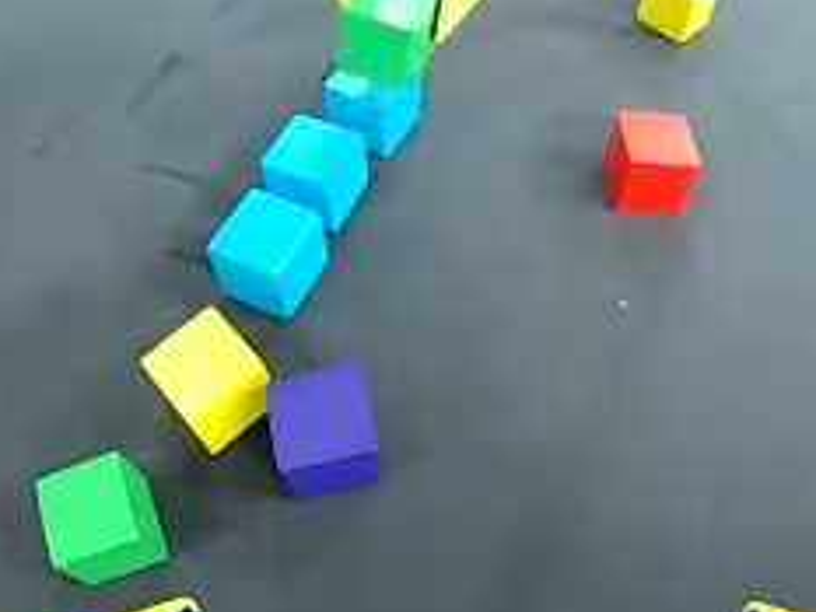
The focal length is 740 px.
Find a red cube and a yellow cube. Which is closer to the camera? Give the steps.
Red cube: pixel (656, 152), depth ~ 27.5 cm
Yellow cube: pixel (211, 379), depth ~ 21.9 cm
Depths: 21.9 < 27.5
Closer to the camera: yellow cube
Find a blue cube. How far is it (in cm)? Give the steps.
Location: (267, 250)
Endpoints: (221, 228), (318, 277)
Size in pixels = sqrt((318 - 221)**2 + (277 - 228)**2) = 109 px
Actual size ~ 3.9 cm
Depth = focal length * actual size / size in pixels = 740 * 3.9 / 109 = 26.5 cm
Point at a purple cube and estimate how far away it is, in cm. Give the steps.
Location: (320, 414)
Endpoints: (312, 373), (335, 490)
Size in pixels = sqrt((335 - 312)**2 + (490 - 373)**2) = 119 px
Actual size ~ 3.6 cm
Depth = focal length * actual size / size in pixels = 740 * 3.6 / 119 = 22.4 cm
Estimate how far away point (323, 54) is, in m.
0.34
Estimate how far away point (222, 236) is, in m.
0.24
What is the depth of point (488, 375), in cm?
25.8
